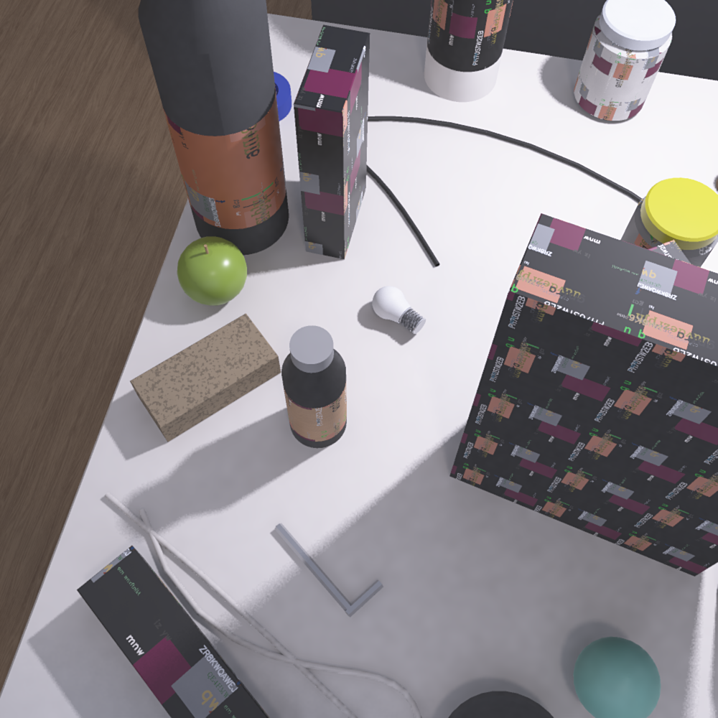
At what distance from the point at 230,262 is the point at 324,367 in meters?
0.175

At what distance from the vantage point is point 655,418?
451mm

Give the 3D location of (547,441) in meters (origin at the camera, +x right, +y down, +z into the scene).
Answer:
(0.122, 0.053, 0.529)

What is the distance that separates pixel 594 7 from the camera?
1109 millimetres

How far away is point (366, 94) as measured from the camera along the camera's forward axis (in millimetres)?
669

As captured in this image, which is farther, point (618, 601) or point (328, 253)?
point (328, 253)

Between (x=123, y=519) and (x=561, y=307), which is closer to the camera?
(x=561, y=307)

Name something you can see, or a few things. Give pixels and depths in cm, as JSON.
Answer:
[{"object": "box", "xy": [207, 377], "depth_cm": 65.6}]

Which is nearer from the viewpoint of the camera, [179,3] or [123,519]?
[179,3]

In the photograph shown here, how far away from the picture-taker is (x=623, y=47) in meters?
0.748

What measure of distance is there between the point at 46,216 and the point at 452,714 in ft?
4.735

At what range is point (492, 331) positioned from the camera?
715 mm

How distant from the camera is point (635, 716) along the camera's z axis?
53.2 cm

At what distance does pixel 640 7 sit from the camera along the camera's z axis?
754 mm

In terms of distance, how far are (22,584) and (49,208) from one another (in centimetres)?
77.4

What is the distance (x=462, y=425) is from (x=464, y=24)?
0.372 metres

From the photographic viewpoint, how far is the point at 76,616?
600mm

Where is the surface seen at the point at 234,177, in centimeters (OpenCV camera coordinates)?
(-10.0, -14.5, 65.5)
